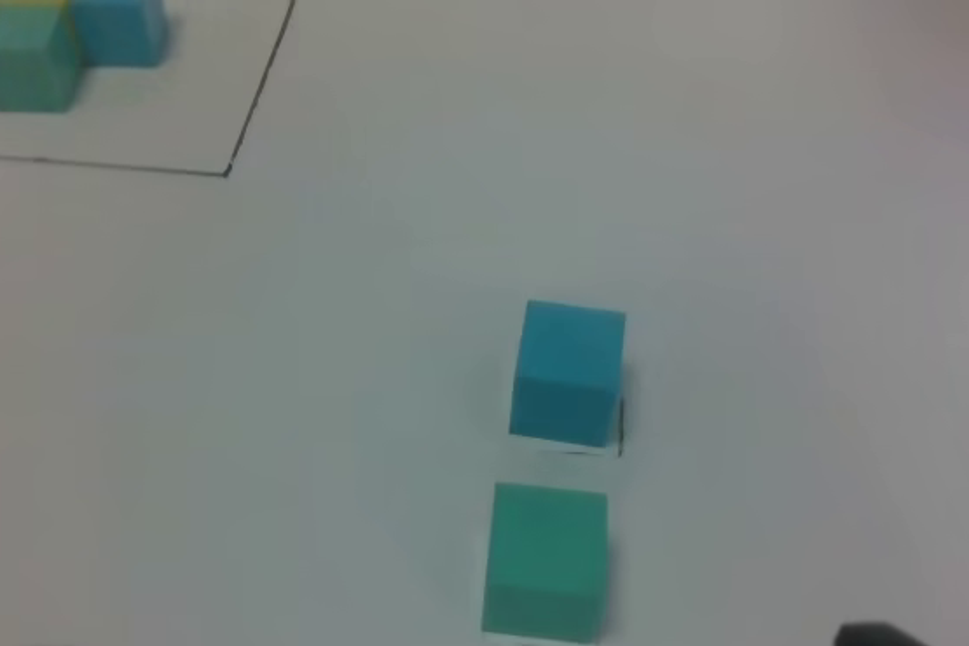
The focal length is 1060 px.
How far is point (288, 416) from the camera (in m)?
0.446
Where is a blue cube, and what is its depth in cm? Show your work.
Location: (568, 369)
Endpoints: (560, 443), (579, 308)
Span in pixels = √((579 − 560)² + (443 − 308)²) = 136 px
Actual span ≈ 5.5 cm
Depth = focal length × actual span ÷ span in pixels = 1060 × 5.5 ÷ 136 = 42.9 cm
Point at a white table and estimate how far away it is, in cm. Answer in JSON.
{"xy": [290, 439], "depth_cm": 43.9}
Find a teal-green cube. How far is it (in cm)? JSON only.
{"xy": [549, 564], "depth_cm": 36.0}
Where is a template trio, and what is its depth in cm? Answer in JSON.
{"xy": [32, 61], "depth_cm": 54.7}
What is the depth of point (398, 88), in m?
0.588
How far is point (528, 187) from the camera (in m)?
0.538
